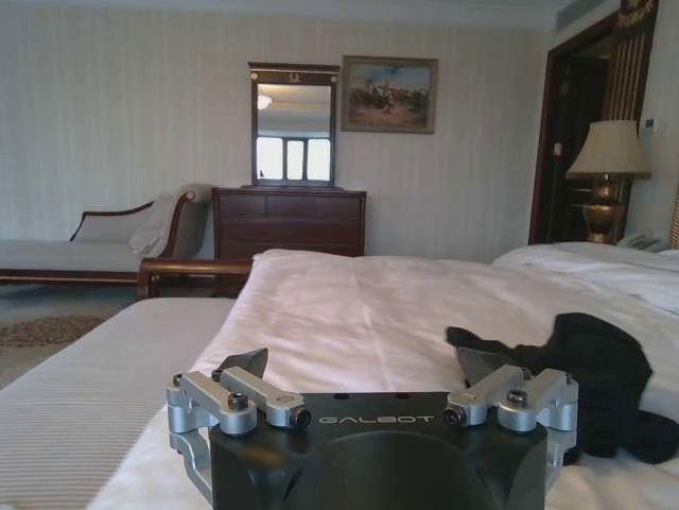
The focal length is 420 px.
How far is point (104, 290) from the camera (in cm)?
341.5
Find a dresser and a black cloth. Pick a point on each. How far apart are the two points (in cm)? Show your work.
Dresser: at (260, 218), depth ≈ 316.5 cm
Black cloth: at (607, 361), depth ≈ 55.4 cm
Offset in the image plane ≈ 107.1 cm
Depth offset = 316.5 - 55.4 = 261.1 cm
Straight-line distance = √(offset in the image plane² + depth offset²) = √(107.1² + 261.1²) = 282.2 cm
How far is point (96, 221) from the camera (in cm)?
344.6
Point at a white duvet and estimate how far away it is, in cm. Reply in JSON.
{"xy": [345, 324], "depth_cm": 82.9}
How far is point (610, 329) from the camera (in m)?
0.618
